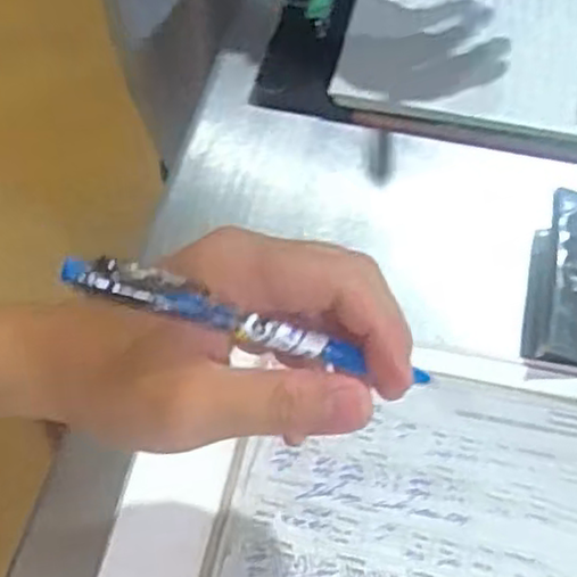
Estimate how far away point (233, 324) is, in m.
0.266
